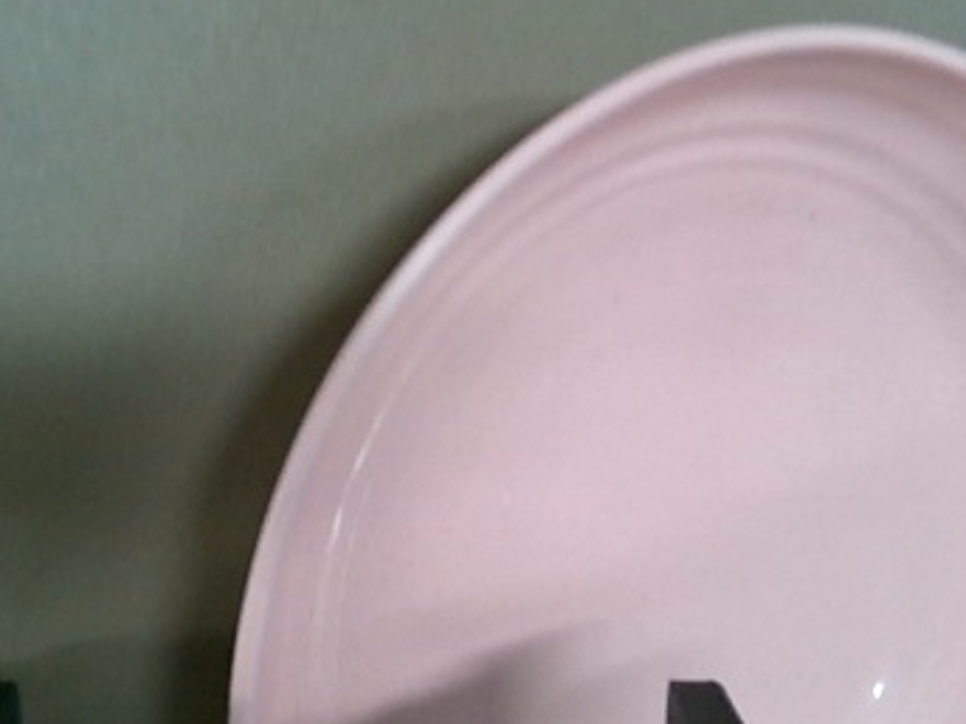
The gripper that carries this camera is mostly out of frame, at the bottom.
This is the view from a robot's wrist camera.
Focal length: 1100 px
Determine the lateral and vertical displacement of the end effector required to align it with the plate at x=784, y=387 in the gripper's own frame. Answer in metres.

0.077 to the right, then 0.042 up

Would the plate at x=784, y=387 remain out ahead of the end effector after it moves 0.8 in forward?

Yes

